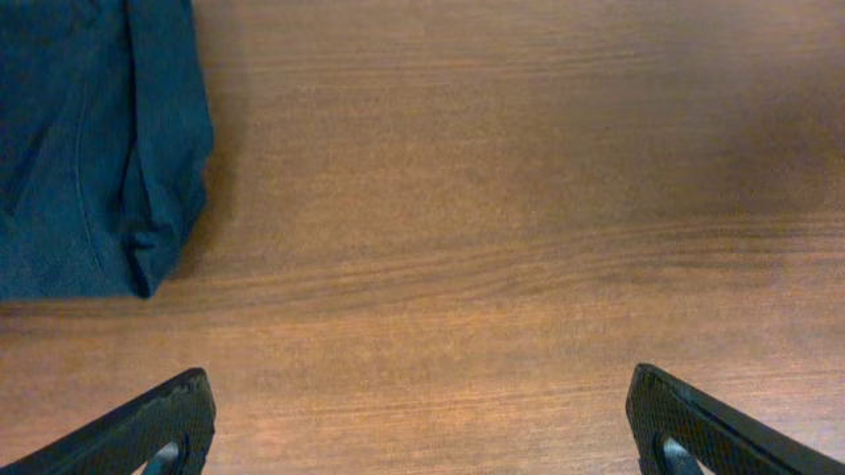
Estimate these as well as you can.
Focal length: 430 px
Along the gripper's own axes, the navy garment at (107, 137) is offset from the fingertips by 20cm left, 1cm up and 19cm forward.
